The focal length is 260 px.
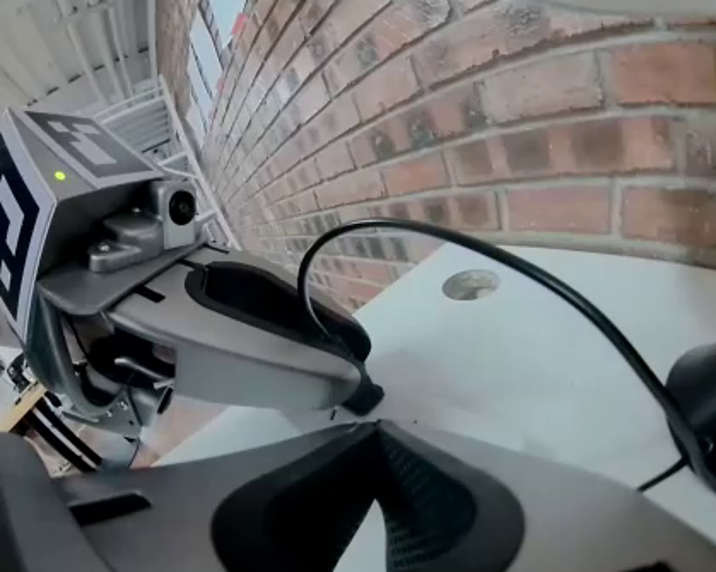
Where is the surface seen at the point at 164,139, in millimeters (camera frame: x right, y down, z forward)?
(-1727, -1289, 1840)

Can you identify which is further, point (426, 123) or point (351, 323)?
point (426, 123)

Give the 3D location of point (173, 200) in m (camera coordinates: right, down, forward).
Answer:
(-0.088, -0.040, 0.107)

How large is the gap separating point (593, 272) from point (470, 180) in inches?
6.69

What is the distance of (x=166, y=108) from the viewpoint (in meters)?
1.369

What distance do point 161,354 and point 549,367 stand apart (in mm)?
197

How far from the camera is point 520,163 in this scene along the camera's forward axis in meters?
0.220

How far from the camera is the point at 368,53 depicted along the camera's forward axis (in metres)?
0.273

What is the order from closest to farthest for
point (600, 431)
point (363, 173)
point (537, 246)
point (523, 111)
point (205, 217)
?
point (600, 431), point (523, 111), point (537, 246), point (363, 173), point (205, 217)

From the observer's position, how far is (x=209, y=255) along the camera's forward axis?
0.132 metres

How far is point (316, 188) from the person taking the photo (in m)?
0.557

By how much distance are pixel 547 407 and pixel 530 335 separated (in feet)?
0.195

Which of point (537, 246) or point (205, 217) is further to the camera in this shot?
point (205, 217)

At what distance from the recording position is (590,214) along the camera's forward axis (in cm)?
18.8

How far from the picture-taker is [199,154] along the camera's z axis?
138.3 cm

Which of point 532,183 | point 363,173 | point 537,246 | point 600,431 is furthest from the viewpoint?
point 363,173

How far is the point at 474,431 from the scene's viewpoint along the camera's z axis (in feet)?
0.394

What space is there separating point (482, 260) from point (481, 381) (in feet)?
0.553

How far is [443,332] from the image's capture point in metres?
0.199

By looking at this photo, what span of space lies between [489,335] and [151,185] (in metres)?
0.225

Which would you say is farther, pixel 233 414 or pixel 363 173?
pixel 363 173

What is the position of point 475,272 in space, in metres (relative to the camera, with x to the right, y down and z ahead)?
(0.128, -0.015, 0.262)

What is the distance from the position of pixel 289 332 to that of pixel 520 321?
6.51 inches
